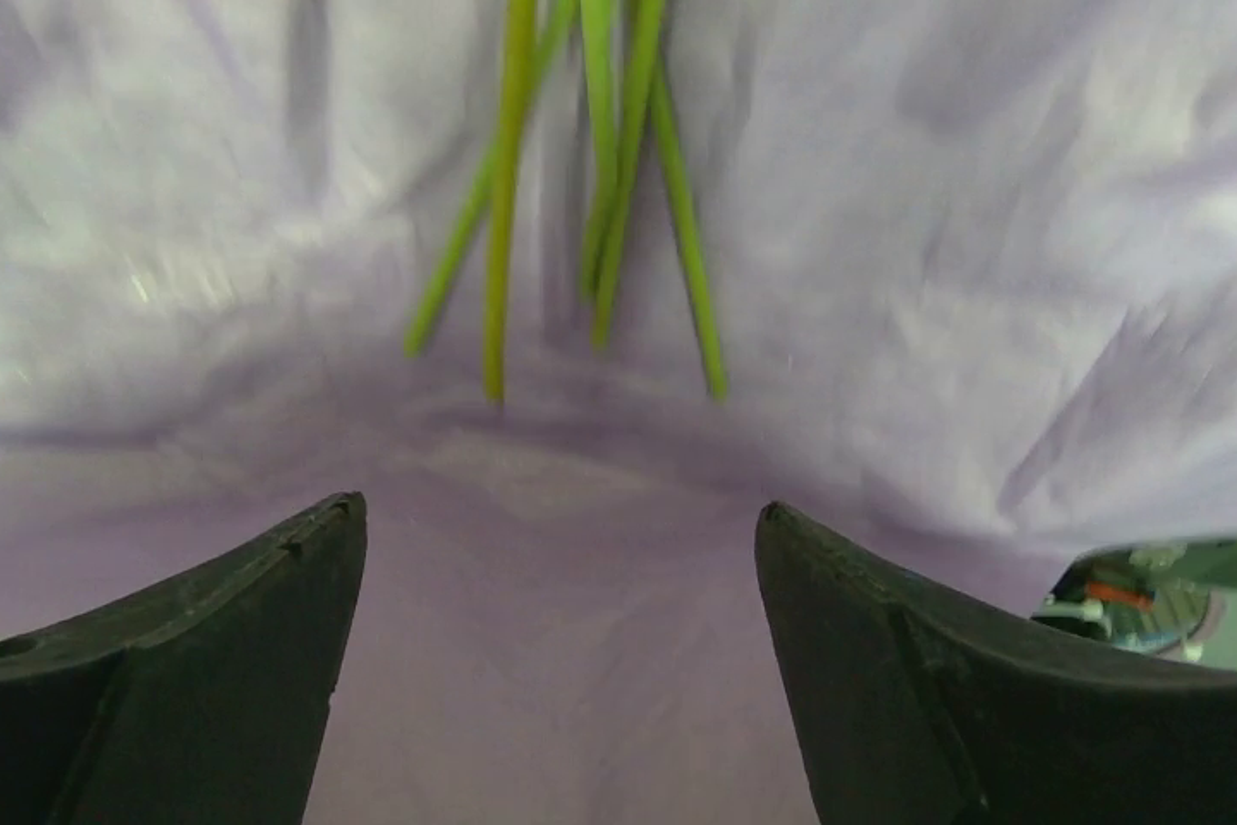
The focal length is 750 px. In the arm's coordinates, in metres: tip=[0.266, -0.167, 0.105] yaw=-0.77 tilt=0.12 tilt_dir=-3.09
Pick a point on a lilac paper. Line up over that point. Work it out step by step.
Lilac paper: at (160, 176)
Where the gripper would land: (584, 240)
Offset right in the picture ≈ -0.108 m
Offset up in the picture ≈ 0.014 m
Picture right, in the arm's axes = (cos(yaw), sin(yaw)) = (cos(-0.77), sin(-0.77)) = (0.718, -0.696)
Picture up, in the arm's axes = (-sin(yaw), cos(yaw)) = (0.696, 0.718)
Move = offset right · picture right + offset up · picture up = -0.108 · (0.718, -0.696) + 0.014 · (0.696, 0.718) = (-0.068, 0.085) m
Goal = tip + move = (0.266, -0.167) + (-0.068, 0.085) = (0.198, -0.082) m
Length of the move = √((-0.068)² + 0.085²) = 0.109 m
Lined up already (within 0.02 m)? 0.109 ≥ 0.02, so no
